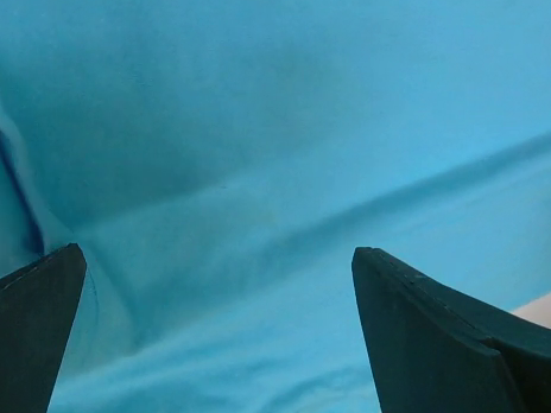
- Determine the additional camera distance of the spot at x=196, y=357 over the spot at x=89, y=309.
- 4.2 cm
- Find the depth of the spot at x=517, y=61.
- 23.1 cm
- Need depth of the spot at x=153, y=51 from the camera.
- 14.5 cm
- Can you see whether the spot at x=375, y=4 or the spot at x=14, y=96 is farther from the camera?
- The spot at x=375, y=4
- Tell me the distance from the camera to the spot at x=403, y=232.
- 24.7 cm
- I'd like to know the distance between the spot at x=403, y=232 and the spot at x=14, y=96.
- 19.0 cm
